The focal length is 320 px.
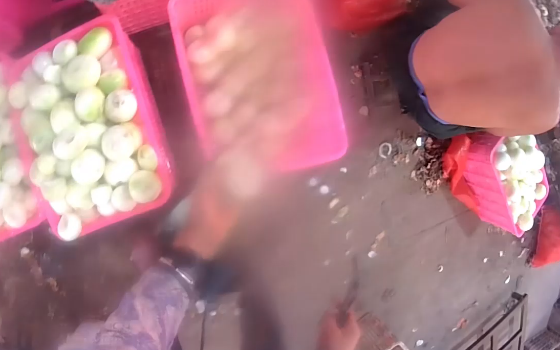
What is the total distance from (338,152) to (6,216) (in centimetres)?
111.4

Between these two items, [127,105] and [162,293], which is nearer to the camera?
[162,293]

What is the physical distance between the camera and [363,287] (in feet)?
4.419

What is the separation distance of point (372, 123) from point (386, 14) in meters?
0.448

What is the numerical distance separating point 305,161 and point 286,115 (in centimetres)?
18.2

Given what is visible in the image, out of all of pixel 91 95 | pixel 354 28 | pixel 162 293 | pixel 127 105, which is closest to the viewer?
pixel 162 293

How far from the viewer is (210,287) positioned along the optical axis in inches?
45.49

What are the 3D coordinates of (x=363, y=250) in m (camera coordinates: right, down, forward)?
(0.364, 0.321, 1.299)

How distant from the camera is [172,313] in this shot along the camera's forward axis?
382 millimetres

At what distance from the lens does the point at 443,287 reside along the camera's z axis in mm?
1425

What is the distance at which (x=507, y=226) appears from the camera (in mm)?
1220

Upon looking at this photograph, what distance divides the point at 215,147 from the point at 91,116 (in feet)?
1.329

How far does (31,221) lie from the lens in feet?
2.175

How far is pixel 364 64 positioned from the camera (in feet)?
3.646

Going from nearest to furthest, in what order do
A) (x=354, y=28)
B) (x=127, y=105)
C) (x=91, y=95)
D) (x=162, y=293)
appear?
(x=162, y=293) < (x=91, y=95) < (x=127, y=105) < (x=354, y=28)

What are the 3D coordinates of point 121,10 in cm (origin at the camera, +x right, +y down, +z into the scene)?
(-43.4, -47.4, 71.7)

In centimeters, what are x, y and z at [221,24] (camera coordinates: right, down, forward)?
(-17.0, -45.8, 86.6)

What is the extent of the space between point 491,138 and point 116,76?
136.6 centimetres

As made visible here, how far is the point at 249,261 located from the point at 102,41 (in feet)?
2.795

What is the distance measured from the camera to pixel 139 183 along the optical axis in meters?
0.677

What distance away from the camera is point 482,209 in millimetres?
1317
